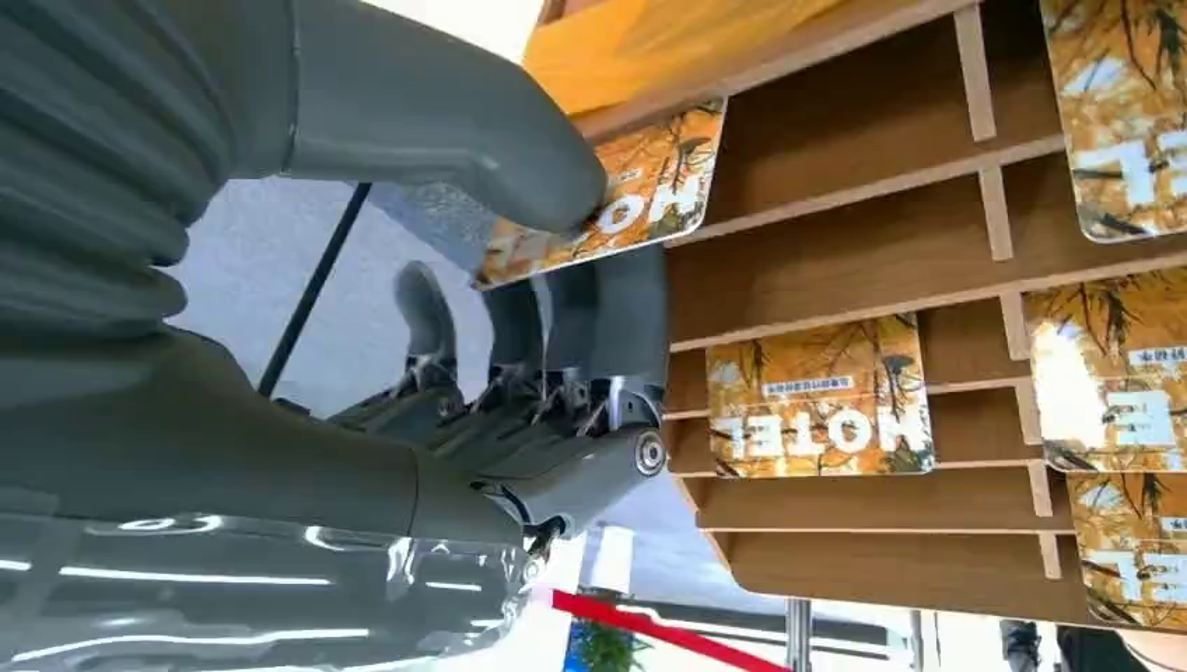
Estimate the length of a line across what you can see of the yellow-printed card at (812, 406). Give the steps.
Physical size ~ 5.1 cm
Endpoints: (710, 420), (924, 391)
Size in the image = sqrt((924 - 710)**2 + (420 - 391)**2) = 216 px
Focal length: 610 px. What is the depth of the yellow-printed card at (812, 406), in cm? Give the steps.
Distance = focal length * physical size / size in the image = 610 * 5.1 / 216 = 14.4 cm
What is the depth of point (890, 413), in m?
0.137
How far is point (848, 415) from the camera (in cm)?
14.2
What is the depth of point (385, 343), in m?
2.167
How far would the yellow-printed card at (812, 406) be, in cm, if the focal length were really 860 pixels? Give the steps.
Distance = focal length * physical size / size in the image = 860 * 5.1 / 216 = 20.3 cm
